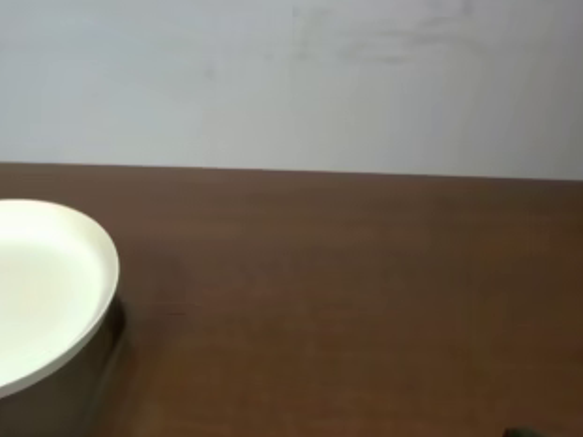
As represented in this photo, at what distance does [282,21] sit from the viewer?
560 millimetres

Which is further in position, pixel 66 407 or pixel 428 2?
pixel 428 2

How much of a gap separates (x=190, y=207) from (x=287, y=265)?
127 mm

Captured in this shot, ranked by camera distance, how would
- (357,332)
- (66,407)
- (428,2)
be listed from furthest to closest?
(428,2) → (357,332) → (66,407)

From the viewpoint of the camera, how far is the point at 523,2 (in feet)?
1.825

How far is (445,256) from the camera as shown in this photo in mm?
490

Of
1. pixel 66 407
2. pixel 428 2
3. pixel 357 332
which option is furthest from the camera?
pixel 428 2

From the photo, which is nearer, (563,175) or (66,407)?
(66,407)

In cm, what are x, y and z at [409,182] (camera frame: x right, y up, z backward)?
(11.0, 3.4, -61.0)

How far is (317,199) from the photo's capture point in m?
0.568

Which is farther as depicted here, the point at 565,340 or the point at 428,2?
the point at 428,2

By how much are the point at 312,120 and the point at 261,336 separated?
0.907ft

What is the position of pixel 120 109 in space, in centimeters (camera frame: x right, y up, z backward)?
(-17.1, 10.9, -59.4)

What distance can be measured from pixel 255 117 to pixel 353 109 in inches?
3.66

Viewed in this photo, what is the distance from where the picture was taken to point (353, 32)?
565 millimetres

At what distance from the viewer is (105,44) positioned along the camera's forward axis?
56.5 centimetres

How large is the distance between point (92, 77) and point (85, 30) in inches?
1.77

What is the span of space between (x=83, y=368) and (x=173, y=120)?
31.5cm

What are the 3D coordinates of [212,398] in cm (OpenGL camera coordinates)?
(-4.5, -10.1, -33.6)

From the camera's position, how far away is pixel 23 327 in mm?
368

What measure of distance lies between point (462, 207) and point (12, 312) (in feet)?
1.278

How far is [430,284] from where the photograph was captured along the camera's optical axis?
17.95 inches

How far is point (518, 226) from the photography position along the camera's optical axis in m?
0.541
